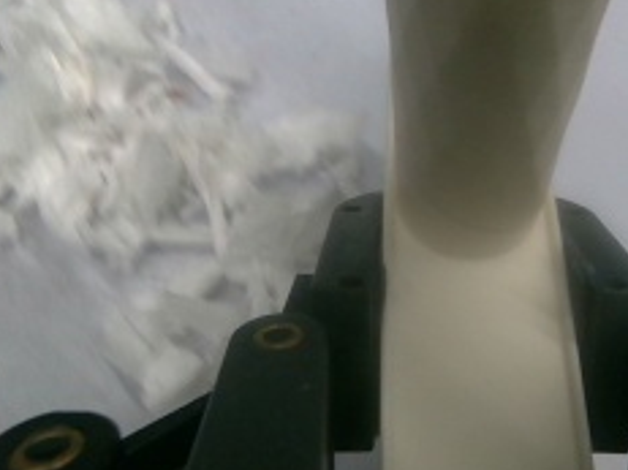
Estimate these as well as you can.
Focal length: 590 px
the cream handle @ (487, 172) / the scraps @ (66, 131) distance (centimetres): 13.6
closer to camera (the scraps @ (66, 131) vs the point at (409, 245)): point at (409, 245)
the cream handle @ (487, 172) camera depth (centimetres): 8.2
the point at (14, 273) camera range (centimetres): 15.9
camera-to-point at (202, 47) distance (centimetres): 19.9
